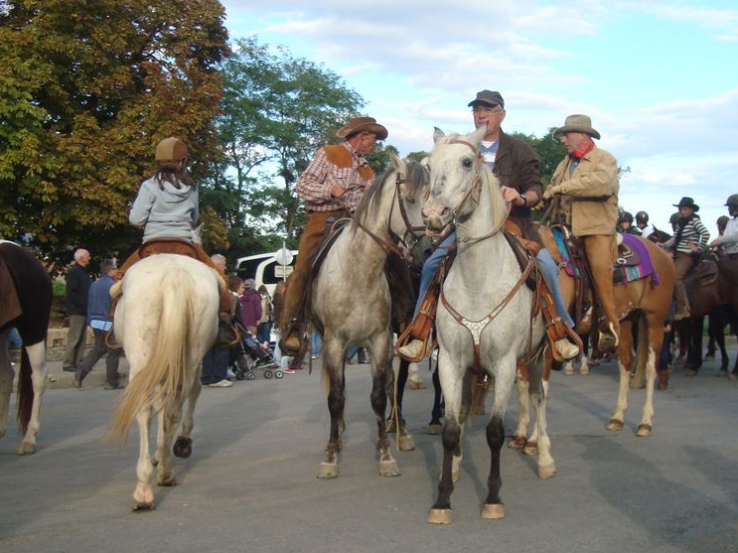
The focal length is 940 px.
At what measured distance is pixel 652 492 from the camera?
24.1ft

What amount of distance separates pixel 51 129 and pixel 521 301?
25.5 m

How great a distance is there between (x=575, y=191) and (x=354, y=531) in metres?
4.83

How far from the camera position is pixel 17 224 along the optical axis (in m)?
28.5

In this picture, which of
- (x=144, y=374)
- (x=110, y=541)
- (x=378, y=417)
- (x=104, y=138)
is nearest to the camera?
(x=110, y=541)

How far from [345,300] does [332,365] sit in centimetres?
60

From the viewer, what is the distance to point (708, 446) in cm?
939

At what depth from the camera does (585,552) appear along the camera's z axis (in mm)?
5754

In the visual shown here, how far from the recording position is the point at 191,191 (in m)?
8.82

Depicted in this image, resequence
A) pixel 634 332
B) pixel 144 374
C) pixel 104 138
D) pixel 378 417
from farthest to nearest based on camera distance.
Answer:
1. pixel 104 138
2. pixel 634 332
3. pixel 378 417
4. pixel 144 374

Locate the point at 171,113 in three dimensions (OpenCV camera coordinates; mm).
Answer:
(-6333, -5219, 30170)

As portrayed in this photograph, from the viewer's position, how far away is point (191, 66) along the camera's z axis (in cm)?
3176

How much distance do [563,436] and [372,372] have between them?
2738 millimetres

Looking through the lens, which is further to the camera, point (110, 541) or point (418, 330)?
point (418, 330)

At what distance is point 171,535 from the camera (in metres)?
6.27

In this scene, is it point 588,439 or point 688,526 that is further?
point 588,439

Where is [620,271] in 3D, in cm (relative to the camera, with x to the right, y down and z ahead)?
(299, -6, 1128)

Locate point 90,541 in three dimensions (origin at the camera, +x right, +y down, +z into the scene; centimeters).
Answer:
(-181, 173, 611)

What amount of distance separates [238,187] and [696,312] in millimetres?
43053

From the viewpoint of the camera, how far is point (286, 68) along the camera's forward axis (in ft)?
196

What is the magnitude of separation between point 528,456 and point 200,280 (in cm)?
356

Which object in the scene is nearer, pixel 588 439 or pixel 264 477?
pixel 264 477

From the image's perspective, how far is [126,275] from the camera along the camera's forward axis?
798 cm
